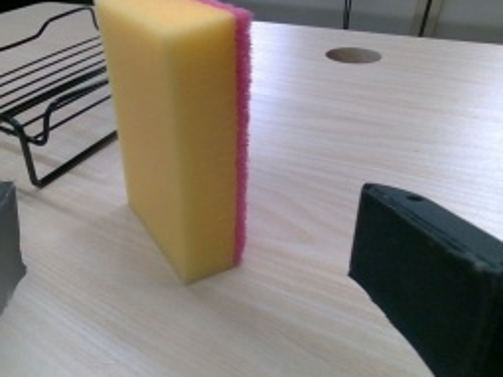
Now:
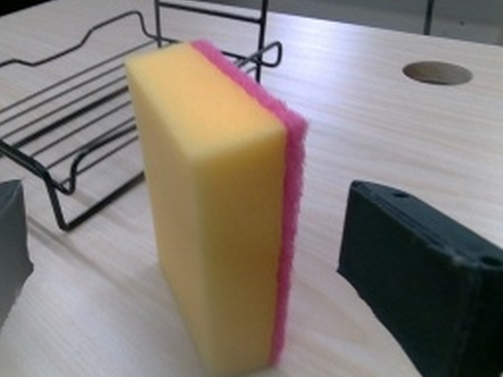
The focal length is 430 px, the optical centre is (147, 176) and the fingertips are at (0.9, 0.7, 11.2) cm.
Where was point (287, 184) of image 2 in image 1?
[238, 69]
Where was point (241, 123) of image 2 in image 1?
[200, 15]
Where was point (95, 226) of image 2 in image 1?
[65, 181]
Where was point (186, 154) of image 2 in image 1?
[158, 36]
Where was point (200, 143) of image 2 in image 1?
[169, 26]
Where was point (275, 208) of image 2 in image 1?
[231, 93]
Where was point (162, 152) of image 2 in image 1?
[134, 58]
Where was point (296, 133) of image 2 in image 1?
[243, 22]
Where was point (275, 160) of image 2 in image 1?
[228, 45]
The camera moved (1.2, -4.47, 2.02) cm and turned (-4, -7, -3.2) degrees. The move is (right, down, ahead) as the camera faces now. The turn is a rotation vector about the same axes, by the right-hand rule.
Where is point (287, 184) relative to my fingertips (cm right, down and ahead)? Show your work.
Same point in image 1: (238, 69)
Lens distortion: small
Corrected for the turn = (238, 69) rotated by (4, 7, 3.2) degrees = (304, 39)
Parallax in y = 39 − 184 = -145 px
Pixels from centre = 39 − 176 = -137 px
Depth = (focal length × move down − pixels from centre × move ahead) ÷ parallax = (430 × (-4.47) − (-137) × 2.02) ÷ (-145) = (-1922.1 − (-276.74)) ÷ (-145) = -1645.36 ÷ (-145) = 11.3 cm
Right of the camera = (x − centre x) × depth ÷ focal length = (287 − 147) × 11.3 ÷ 430 = 3.7 cm
Down from the camera = (y − centre y) × depth ÷ focal length = (184 − 176) × 11.3 ÷ 430 = 0.2 cm
From the fingertips = (right, down, depth) − fingertips = (3.7, 0.2, 11.3) − (0.9, 0.7, 11.2) = (2.8, -0.5, 0.1) cm
Would the fingertips close on that exact spot? maybe
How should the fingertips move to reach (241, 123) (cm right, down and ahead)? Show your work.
Same point in image 1: (200, 15)
Lens distortion: small
Corrected for the turn = (200, 15) rotated by (4, 7, 3.2) degrees = (267, -20)
Parallax in y = -20 − 123 = -143 px
Pixels from centre = -20 − 176 = -196 px
Depth = (focal length × move down − pixels from centre × move ahead) ÷ parallax = (430 × (-4.47) − (-196) × 2.02) ÷ (-143) = (-1922.1 − (-395.92)) ÷ (-143) = -1526.18 ÷ (-143) = 10.7 cm
Right of the camera = (x − centre x) × depth ÷ focal length = (241 − 147) × 10.7 ÷ 430 = 2.3 cm
Down from the camera = (y − centre y) × depth ÷ focal length = (123 − 176) × 10.7 ÷ 430 = -1.3 cm
From the fingertips = (right, down, depth) − fingertips = (2.3, -1.3, 10.7) − (0.9, 0.7, 11.2) = (1.4, -2.0, -0.5) cm
Would the fingertips close on that exact spot? no
